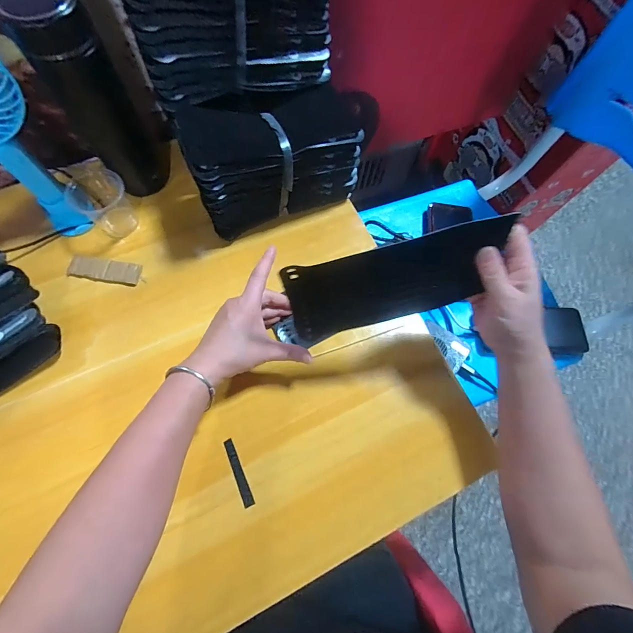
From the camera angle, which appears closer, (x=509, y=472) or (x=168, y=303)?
(x=509, y=472)

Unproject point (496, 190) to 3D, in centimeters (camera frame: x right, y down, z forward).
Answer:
(35.3, -24.8, 64.6)

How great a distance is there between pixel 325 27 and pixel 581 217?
4.895 ft

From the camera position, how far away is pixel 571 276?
1.175 meters

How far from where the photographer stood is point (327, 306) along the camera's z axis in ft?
1.036

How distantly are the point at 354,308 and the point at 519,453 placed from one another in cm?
21.0

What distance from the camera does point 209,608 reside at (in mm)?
315

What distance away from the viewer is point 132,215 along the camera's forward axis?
455 millimetres

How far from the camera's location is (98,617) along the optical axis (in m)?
0.226

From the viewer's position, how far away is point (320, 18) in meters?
0.384

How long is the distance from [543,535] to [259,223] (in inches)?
18.00

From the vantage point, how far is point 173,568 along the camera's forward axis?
323mm

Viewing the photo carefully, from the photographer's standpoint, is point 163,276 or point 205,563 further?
point 163,276

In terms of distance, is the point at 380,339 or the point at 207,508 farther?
the point at 380,339

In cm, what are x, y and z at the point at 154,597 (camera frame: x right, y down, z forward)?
(-15.3, 26.6, 31.2)

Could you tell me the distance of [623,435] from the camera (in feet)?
3.261

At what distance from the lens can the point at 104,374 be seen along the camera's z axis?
0.380 meters

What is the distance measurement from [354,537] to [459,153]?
1158 mm

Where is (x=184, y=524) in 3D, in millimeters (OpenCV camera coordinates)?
(-136, 213, 338)

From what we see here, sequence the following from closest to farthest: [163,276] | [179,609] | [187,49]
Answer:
[179,609] → [187,49] → [163,276]

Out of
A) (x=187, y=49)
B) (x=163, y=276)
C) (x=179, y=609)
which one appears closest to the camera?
(x=179, y=609)

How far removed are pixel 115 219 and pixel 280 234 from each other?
0.226 metres

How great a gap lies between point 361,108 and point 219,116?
35.0 centimetres
